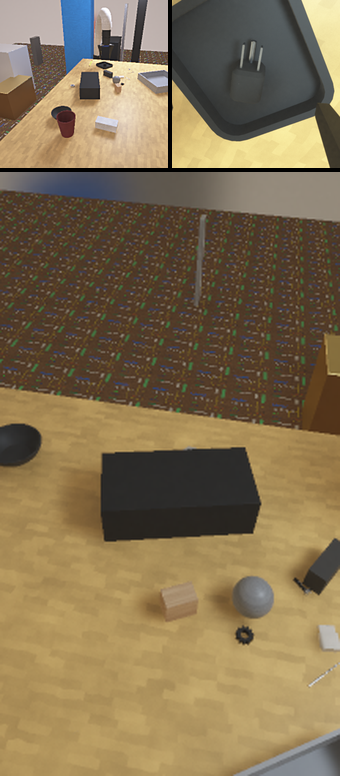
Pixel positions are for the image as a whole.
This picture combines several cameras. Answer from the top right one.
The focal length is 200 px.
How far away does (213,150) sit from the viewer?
0.732 ft

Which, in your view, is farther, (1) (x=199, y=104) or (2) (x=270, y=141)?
(2) (x=270, y=141)

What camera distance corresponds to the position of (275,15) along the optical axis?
14.8 centimetres

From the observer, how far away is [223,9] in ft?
0.485

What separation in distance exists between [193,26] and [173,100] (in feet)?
0.260

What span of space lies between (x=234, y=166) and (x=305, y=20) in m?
0.183

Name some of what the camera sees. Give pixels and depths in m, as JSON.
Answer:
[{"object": "tray", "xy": [215, 51], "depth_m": 0.164}, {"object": "charger", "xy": [248, 77], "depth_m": 0.142}]

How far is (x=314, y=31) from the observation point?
155 mm

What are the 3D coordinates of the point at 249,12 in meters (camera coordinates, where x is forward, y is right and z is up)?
(0.148, -0.005, 0.054)

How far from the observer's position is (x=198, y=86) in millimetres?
178

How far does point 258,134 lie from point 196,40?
0.326ft

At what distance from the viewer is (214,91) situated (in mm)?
182

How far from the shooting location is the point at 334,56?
0.164 m

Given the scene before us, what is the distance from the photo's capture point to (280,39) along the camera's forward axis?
0.512 feet

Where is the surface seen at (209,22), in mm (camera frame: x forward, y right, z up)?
(153, -36, 47)

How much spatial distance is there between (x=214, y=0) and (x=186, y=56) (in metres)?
0.052
